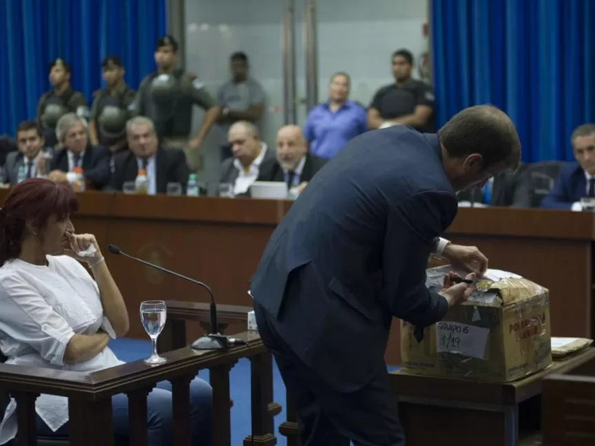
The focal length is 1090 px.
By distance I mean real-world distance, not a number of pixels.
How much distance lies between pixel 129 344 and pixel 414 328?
3.26m

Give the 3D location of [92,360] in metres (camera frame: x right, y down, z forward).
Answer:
(-0.52, 0.35, 2.76)

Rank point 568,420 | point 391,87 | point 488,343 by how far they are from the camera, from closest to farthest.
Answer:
point 568,420 → point 488,343 → point 391,87

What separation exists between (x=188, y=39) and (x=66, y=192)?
6456mm

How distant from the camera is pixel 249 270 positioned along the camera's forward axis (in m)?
5.23

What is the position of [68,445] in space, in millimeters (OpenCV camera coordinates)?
(-536, 522, 2545)

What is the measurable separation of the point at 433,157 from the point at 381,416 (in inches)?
21.2

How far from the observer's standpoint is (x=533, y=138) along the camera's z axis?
7.52 metres

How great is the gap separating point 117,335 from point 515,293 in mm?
1096

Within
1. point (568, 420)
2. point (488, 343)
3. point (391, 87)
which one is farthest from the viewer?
point (391, 87)

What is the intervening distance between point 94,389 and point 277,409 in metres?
0.91

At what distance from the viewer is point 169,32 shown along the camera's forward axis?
889 centimetres

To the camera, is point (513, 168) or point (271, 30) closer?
point (513, 168)

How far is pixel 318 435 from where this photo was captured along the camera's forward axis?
90.4 inches

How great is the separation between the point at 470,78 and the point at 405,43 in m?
0.72

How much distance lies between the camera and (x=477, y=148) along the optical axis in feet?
7.06

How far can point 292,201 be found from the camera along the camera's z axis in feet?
16.9

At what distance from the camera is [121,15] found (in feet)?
29.7

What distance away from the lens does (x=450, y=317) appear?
2.43 metres

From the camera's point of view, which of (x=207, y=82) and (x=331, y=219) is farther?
(x=207, y=82)

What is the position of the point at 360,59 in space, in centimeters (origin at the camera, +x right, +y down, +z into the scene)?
(48, -127, 837)

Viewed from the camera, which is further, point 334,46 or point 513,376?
point 334,46

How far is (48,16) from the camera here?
9437 millimetres
